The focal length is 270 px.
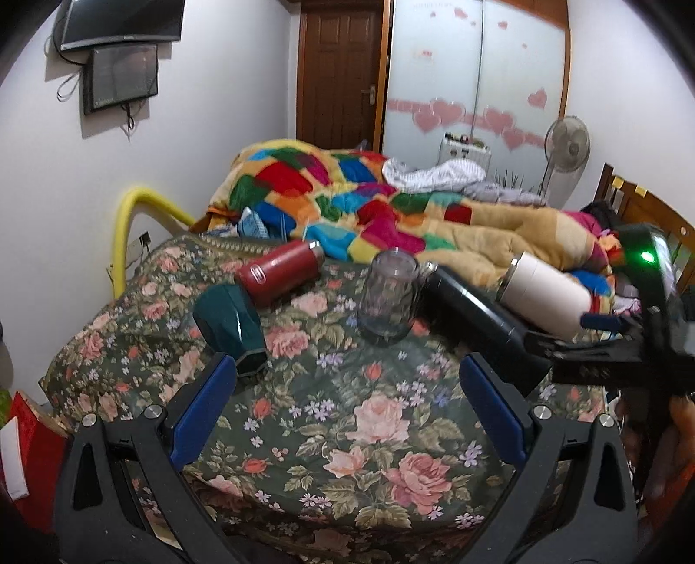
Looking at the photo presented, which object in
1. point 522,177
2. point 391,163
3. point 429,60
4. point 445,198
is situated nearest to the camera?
point 445,198

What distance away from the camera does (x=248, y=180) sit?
2.411 ft

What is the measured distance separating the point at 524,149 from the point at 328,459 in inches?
94.88

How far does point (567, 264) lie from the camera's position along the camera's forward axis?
1.878ft

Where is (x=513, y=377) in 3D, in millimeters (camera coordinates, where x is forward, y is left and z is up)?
(235, -179, -106)

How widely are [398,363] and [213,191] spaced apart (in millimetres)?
1791

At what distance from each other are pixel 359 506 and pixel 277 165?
0.843 meters

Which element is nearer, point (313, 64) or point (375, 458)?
point (375, 458)

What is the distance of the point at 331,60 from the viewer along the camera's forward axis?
6.581ft

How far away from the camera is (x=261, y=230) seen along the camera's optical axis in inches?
24.40

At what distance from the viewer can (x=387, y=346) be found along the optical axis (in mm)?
306

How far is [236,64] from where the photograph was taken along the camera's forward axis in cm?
135.7

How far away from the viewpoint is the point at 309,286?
0.387 metres

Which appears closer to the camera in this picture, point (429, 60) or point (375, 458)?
point (375, 458)

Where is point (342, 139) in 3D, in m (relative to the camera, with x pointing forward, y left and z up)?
(2.523, 0.059, 1.462)

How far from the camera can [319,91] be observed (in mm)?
2235

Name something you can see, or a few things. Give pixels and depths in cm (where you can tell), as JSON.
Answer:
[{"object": "television", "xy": [117, 19]}, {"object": "red flask", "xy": [278, 271], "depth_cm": 33.7}, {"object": "black bottle", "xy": [478, 321], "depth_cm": 26.9}]
